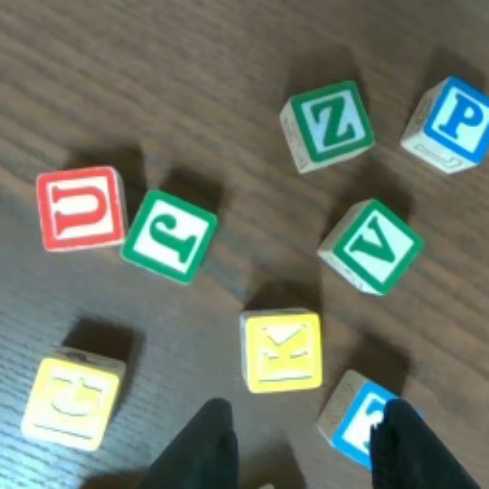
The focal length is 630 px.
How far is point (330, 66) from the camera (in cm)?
29.6
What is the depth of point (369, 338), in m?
0.290
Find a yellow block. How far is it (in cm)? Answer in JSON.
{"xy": [280, 338], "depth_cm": 25.2}
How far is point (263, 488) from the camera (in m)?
0.273
